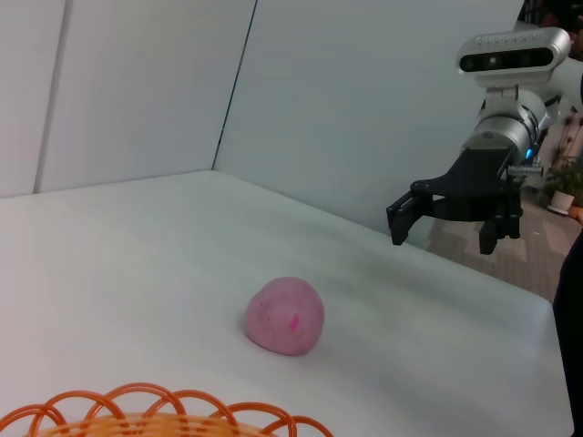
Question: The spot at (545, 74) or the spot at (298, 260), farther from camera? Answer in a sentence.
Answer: The spot at (298, 260) is further.

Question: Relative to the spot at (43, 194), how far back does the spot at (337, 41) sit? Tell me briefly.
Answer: Estimated 24.7 cm.

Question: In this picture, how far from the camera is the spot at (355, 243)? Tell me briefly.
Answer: Roughly 82.4 cm from the viewpoint.

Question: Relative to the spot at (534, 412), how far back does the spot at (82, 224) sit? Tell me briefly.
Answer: Roughly 11.0 cm farther from the camera.

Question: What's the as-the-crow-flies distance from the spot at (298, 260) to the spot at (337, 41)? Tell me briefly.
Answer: Straight line: 40.8 cm.

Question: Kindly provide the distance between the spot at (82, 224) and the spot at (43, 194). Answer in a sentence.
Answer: It comes to 8.8 cm.

